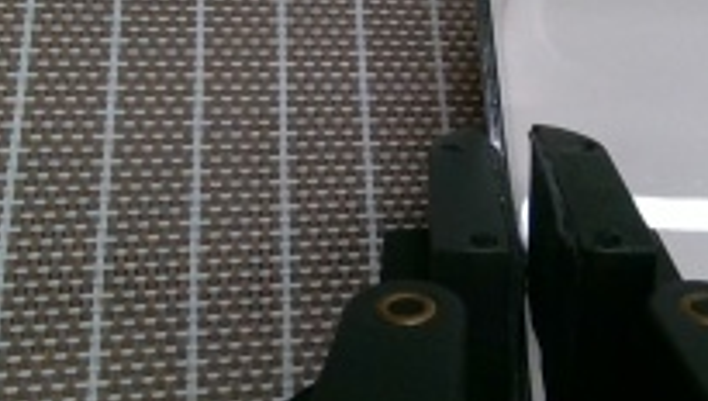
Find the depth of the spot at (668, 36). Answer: 0.127 m or so.
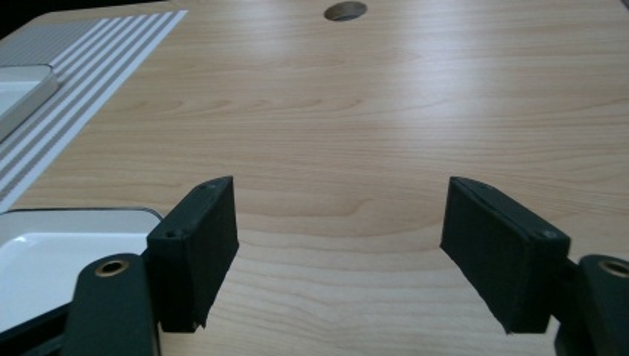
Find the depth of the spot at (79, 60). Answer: 0.406 m or so.
